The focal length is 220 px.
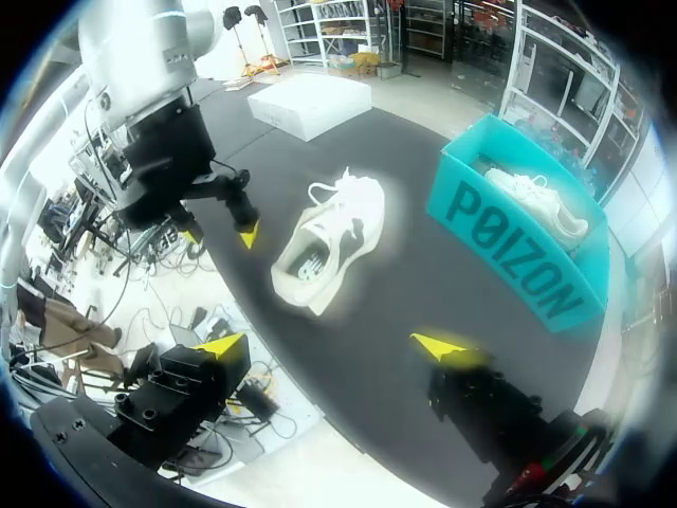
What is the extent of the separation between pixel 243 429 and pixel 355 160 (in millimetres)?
1151

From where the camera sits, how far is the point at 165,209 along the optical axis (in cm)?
14.1

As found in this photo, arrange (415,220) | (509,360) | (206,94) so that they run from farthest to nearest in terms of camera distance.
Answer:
(206,94) > (415,220) > (509,360)

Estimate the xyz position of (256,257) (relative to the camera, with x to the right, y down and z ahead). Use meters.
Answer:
(-0.153, 0.002, 0.439)

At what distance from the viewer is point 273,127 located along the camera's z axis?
0.68m

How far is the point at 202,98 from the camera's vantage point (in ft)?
3.88

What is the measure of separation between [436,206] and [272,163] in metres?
0.44

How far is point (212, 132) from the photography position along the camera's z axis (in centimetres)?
77.3

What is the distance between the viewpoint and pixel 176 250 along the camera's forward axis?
4.872 ft

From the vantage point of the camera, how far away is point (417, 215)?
1.417 ft

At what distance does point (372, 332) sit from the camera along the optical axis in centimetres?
34.4

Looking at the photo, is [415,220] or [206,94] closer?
[415,220]

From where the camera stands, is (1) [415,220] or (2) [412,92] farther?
(2) [412,92]

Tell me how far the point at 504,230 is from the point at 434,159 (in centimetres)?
30.9

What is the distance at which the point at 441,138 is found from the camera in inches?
21.42

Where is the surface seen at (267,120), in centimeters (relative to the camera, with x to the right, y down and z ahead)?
(-23.6, -49.8, 68.3)

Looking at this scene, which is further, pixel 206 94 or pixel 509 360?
pixel 206 94

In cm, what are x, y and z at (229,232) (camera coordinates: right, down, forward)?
(-24.0, -5.7, 48.3)

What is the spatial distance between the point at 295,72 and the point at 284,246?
433.4 centimetres

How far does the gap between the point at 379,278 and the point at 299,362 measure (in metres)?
0.20

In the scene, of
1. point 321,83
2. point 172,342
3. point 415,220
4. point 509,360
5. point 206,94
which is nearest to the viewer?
point 509,360

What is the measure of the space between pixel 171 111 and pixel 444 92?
3518 millimetres

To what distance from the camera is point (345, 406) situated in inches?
11.63
